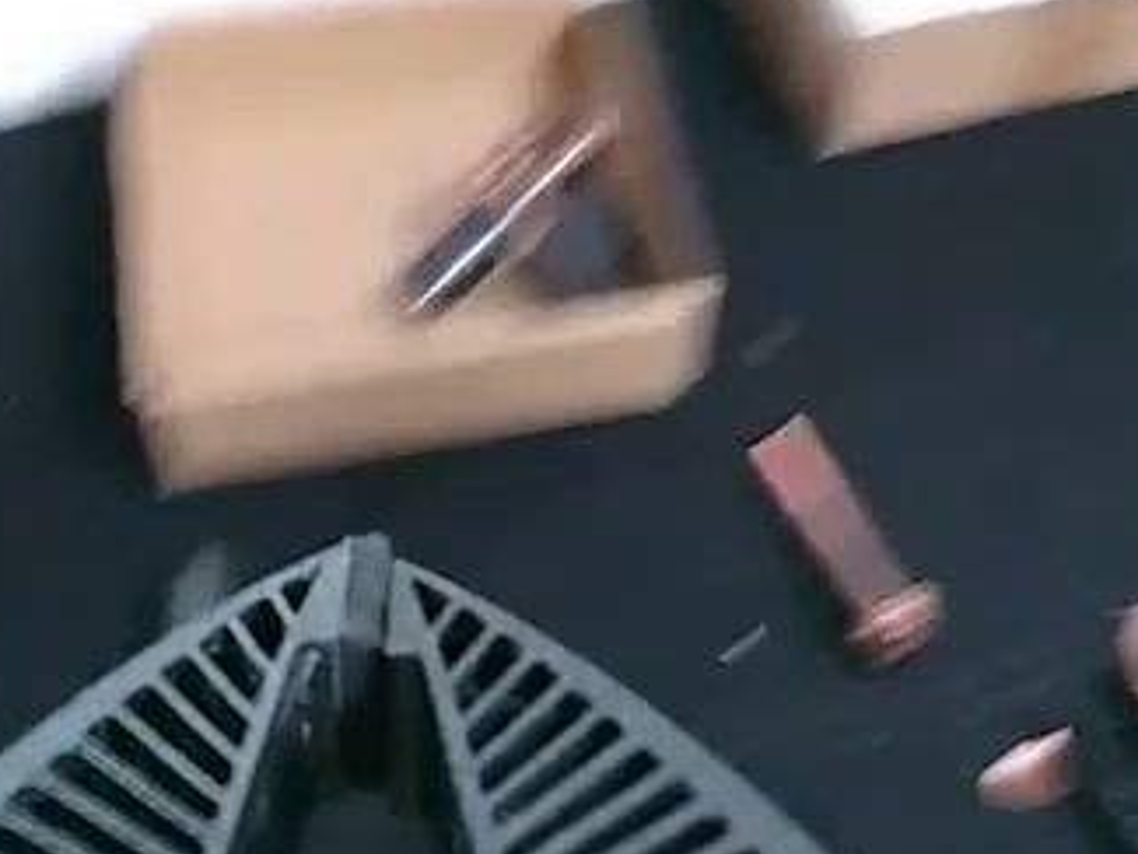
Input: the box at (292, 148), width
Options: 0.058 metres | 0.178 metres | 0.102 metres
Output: 0.178 metres
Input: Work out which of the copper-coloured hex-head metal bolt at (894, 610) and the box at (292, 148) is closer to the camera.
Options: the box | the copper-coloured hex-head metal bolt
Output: the copper-coloured hex-head metal bolt
